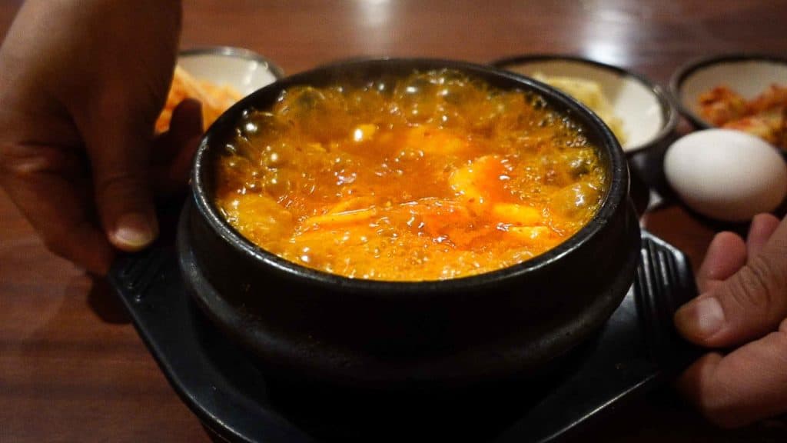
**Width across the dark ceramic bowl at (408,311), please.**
Maybe 5.6 inches.

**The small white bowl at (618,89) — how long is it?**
Around 4.6 inches long.

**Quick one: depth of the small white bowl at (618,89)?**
About 22.7 inches.

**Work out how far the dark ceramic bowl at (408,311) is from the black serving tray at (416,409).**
Estimated: 1.8 inches.

